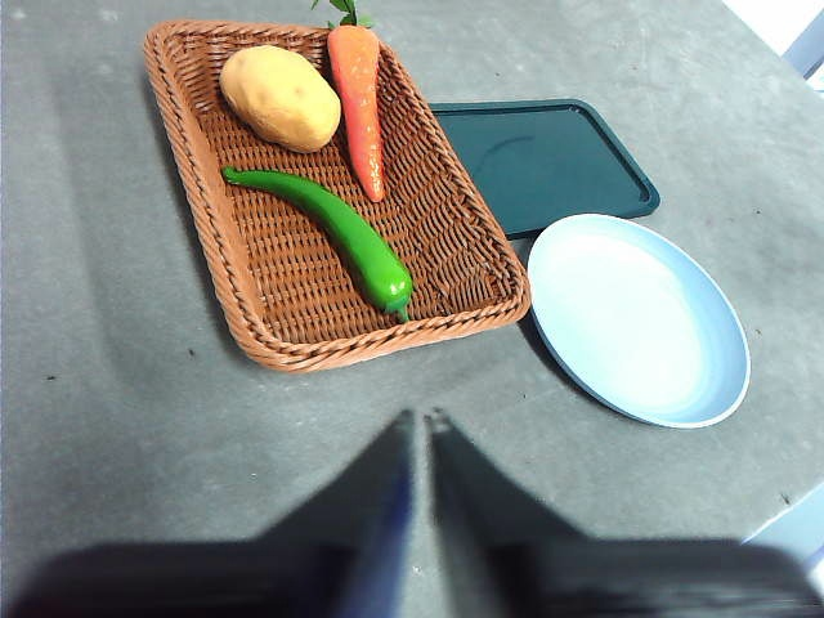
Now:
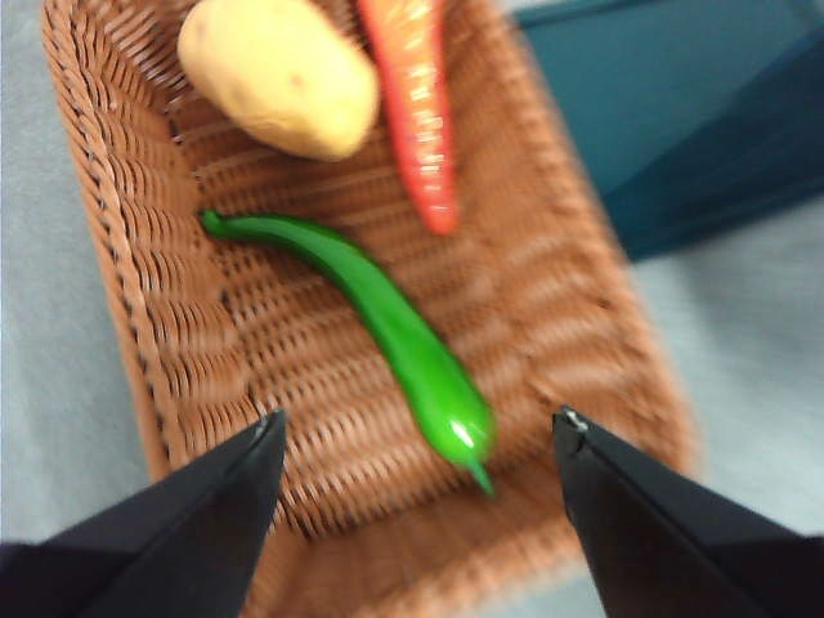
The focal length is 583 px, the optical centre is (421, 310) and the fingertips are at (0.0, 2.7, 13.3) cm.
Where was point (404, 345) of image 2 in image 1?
[358, 239]
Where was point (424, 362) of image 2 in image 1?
[370, 247]
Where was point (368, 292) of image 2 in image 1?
[336, 210]
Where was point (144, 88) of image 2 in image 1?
[189, 100]
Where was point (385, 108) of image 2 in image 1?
[343, 127]
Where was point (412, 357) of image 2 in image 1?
[362, 245]
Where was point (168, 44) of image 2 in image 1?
[205, 79]
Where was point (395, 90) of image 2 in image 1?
[352, 112]
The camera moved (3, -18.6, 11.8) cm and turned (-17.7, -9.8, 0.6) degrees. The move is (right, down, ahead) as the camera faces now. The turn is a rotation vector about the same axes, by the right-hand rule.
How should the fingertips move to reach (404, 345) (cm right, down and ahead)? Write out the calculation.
In image 1: (358, 239)
Lens distortion: small
Corrected for the turn = (358, 239) rotated by (17.7, 9.8, -0.6) degrees = (456, 43)
Disparity in y = 43 − 345 = -302 px
Pixels from centre = 43 − 310 = -267 px
Depth = (focal length × move down − pixels from centre × move ahead) / disparity = (583 × (-18.6) − (-267) × 11.8) / (-302) = (-10843.8 − (-3150.6)) / (-302) = -7693.2 / (-302) = 25.5 cm
Right of the camera = (x − centre x) × depth / focal length = (404 − 421) × 25.5 / 583 = -0.7 cm
Down from the camera = (y − centre y) × depth / focal length = (345 − 310) × 25.5 / 583 = 1.5 cm
From the fingertips = (right, down, depth) − fingertips = (-0.7, 1.5, 25.5) − (0.0, 2.7, 13.3) = (-0.7, -1.2, 12.2) cm
Between the fingers? no
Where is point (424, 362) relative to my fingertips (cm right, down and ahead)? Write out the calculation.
In image 1: (370, 247)
Lens distortion: small
Corrected for the turn = (370, 247) rotated by (17.7, 9.8, -0.6) degrees = (469, 52)
Disparity in y = 52 − 362 = -310 px
Pixels from centre = 52 − 310 = -258 px
Depth = (focal length × move down − pixels from centre × move ahead) / disparity = (583 × (-18.6) − (-258) × 11.8) / (-310) = (-10843.8 − (-3044.4)) / (-310) = -7799.4 / (-310) = 25.2 cm
Right of the camera = (x − centre x) × depth / focal length = (424 − 421) × 25.2 / 583 = 0.1 cm
Down from the camera = (y − centre y) × depth / focal length = (362 − 310) × 25.2 / 583 = 2.2 cm
From the fingertips = (right, down, depth) − fingertips = (0.1, 2.2, 25.2) − (0.0, 2.7, 13.3) = (0.1, -0.5, 11.9) cm
Between the fingers? no
